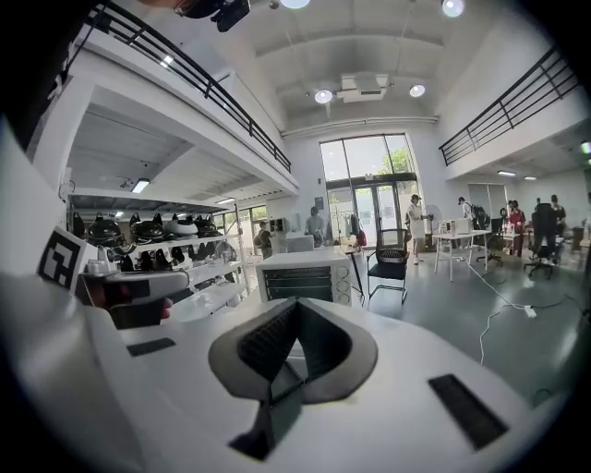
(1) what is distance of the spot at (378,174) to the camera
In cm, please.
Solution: 456.8 centimetres
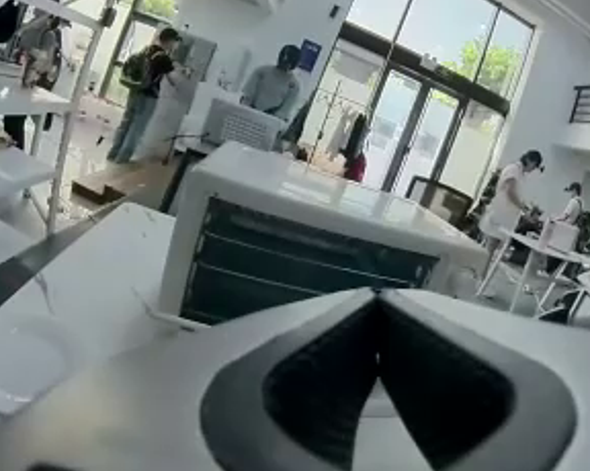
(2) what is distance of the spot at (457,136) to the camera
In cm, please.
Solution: 476.1 centimetres
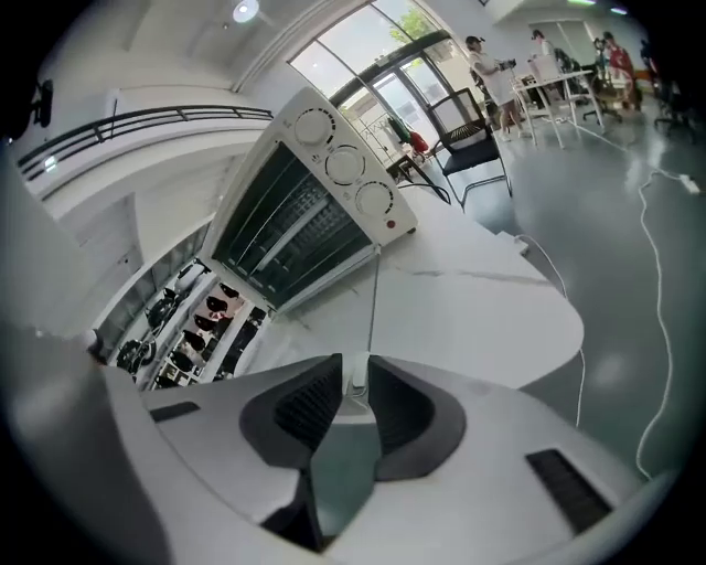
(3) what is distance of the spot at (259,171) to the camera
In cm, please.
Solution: 21.8 centimetres
